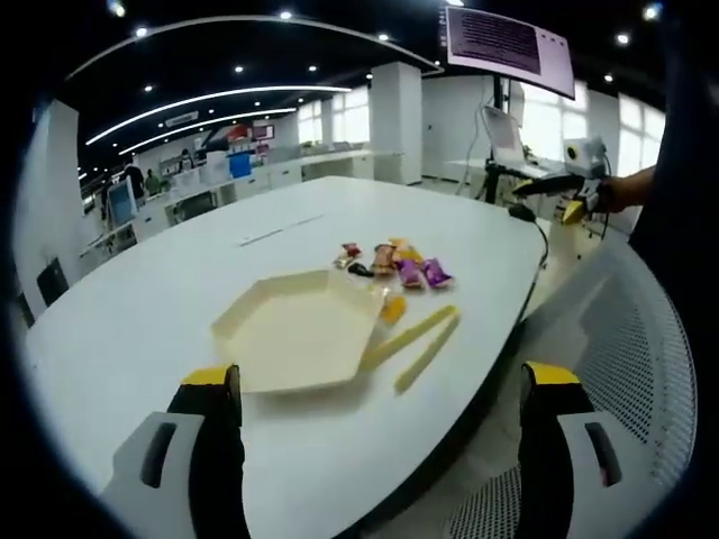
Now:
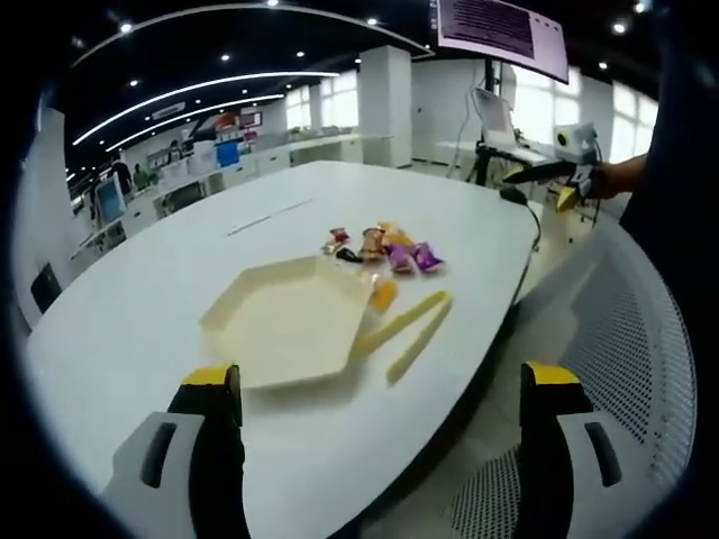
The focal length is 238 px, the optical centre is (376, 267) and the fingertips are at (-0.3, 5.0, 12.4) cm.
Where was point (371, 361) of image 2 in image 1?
[379, 371]
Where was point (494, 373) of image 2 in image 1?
[499, 391]
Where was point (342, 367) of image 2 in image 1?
[351, 376]
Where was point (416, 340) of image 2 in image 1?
[424, 352]
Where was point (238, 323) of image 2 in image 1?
[247, 331]
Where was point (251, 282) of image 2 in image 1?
[263, 292]
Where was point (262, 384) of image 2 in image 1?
[271, 389]
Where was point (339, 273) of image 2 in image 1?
[351, 287]
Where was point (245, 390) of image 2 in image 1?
[251, 393]
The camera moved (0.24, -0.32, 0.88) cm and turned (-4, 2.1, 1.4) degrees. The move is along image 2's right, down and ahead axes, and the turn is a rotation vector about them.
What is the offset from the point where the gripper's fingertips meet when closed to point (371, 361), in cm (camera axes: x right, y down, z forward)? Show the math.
Match in image 1: (379, 371)
Lens distortion: small
Without the rotation = (379, 371) rotated by (4, -2.1, -1.4) degrees = (373, 352)
Disparity in y = 352 − 361 = -9 px, too small to triangulate
Estimated depth ≈ 23.3 cm
Right of the camera ≈ -0.6 cm
Down from the camera ≈ 9.7 cm
Offset = (right, down, depth) − fingertips = (-0.6, 9.7, 23.3) − (-0.3, 5.0, 12.4) = (-0.3, 4.7, 10.9) cm
Between the fingers? no
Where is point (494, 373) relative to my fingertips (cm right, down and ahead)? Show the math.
Match in image 1: (499, 391)
Lens distortion: too large to triangulate
Estimated depth ≈ 23.0 cm
Right of the camera ≈ 13.6 cm
Down from the camera ≈ 12.3 cm
Offset = (right, down, depth) − fingertips = (13.6, 12.3, 23.0) − (-0.3, 5.0, 12.4) = (13.9, 7.3, 10.6) cm
Between the fingers? no
